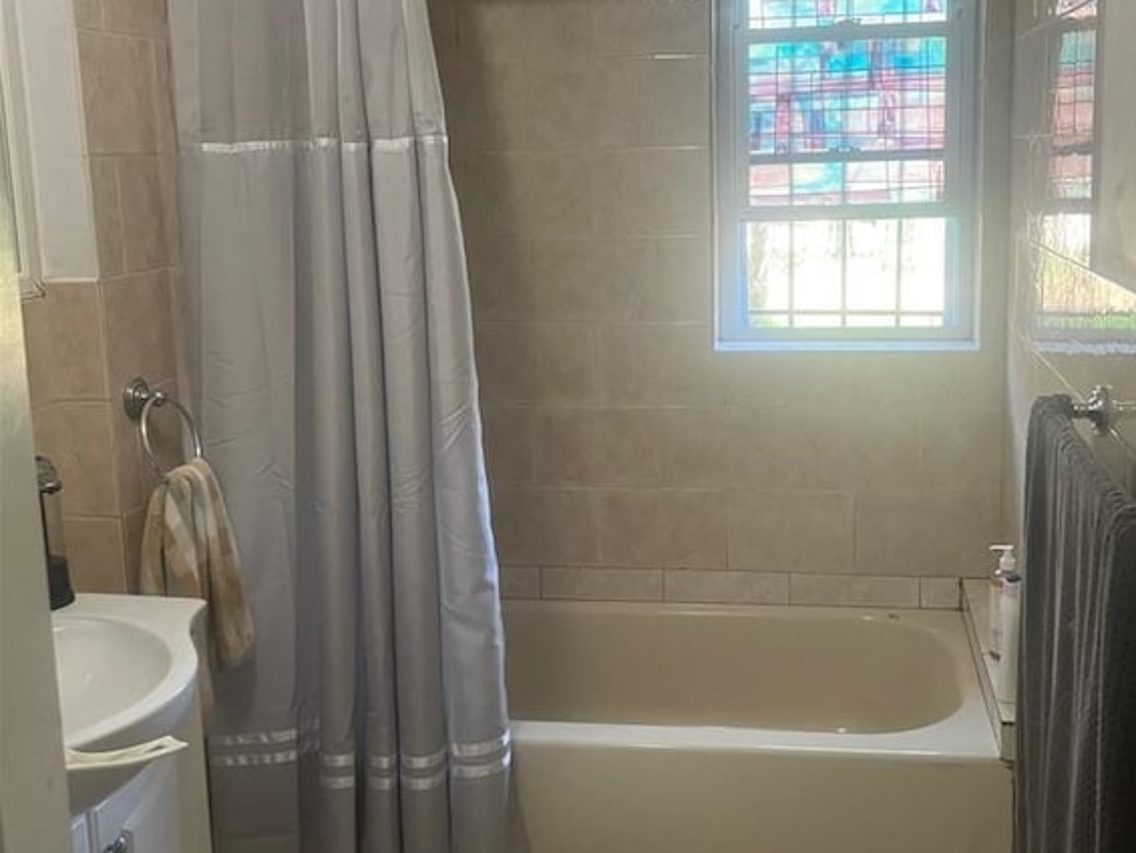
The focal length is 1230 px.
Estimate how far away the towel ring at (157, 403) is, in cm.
221.7
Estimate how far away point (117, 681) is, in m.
1.87
